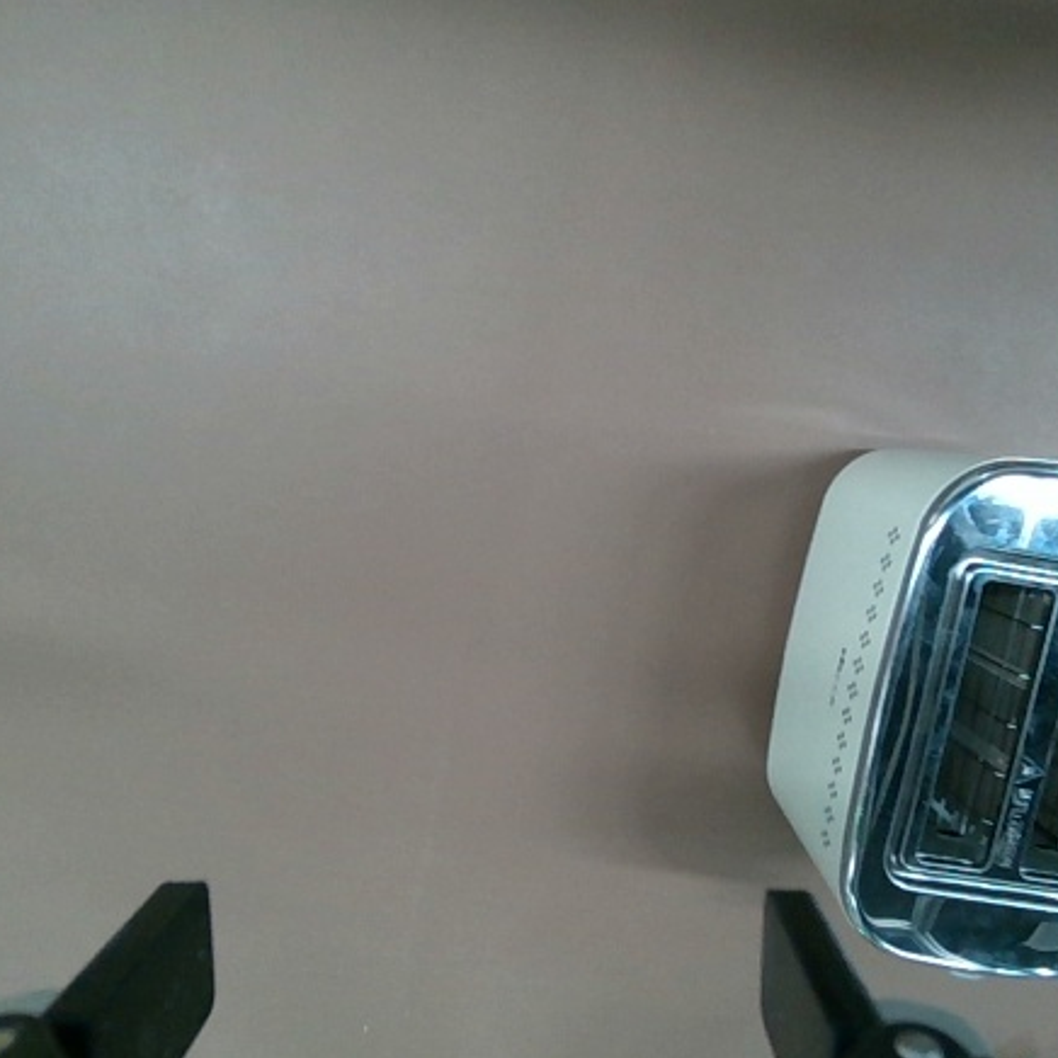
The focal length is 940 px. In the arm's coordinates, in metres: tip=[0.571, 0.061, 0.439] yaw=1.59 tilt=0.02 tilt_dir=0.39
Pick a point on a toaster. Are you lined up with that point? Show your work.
Toaster: pixel (1005, 624)
Where the gripper would land: (528, 569)
Gap right in the image ~ 0.235 m
Gap up in the image ~ -0.012 m
Image right, in the arm's axes = (cos(yaw), sin(yaw)) = (cos(1.59), sin(1.59)) = (-0.019, 1.000)
Image up, in the arm's axes = (-sin(yaw), cos(yaw)) = (-1.000, -0.019)
Move = gap right * image right + gap up * image up = 0.235 * (-0.019, 1.000) + (-0.012) * (-1.000, -0.019) = (0.008, 0.235) m
New position = tip + move = (0.571, 0.061) + (0.008, 0.235) = (0.579, 0.296) m
Length of the move = sqrt(0.008**2 + 0.235**2) = 0.235 m
Lined up (within 0.02 m)? 0.235 >= 0.02, so no
